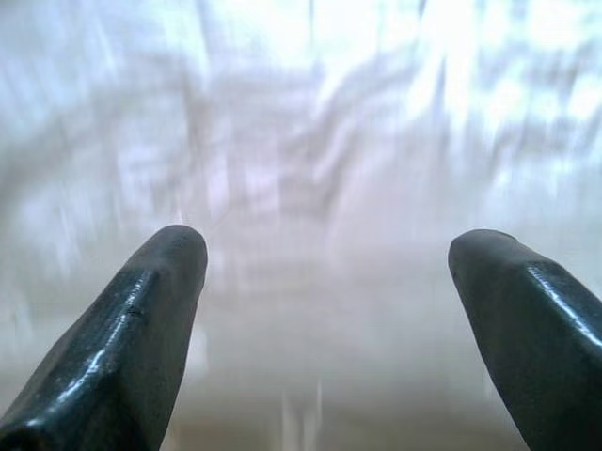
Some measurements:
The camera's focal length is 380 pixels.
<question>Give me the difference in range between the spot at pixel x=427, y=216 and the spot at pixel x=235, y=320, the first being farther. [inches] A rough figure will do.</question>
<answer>2</answer>
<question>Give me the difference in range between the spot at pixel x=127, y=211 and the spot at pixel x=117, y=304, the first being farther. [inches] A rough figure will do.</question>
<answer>10</answer>
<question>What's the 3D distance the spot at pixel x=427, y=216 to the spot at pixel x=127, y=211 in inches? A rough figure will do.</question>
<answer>10</answer>
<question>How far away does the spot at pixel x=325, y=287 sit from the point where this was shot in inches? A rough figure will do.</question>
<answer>12</answer>
